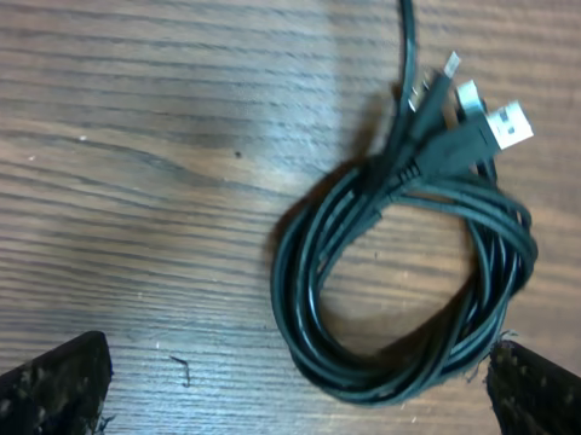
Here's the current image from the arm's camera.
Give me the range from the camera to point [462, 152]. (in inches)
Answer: Approximately 5.6in
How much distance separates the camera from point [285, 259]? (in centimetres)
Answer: Approximately 15.9cm
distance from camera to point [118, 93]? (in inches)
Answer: Approximately 5.9in
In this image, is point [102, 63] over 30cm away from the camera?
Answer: No
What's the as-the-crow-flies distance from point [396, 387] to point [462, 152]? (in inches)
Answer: Approximately 4.1in
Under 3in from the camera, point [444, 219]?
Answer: No
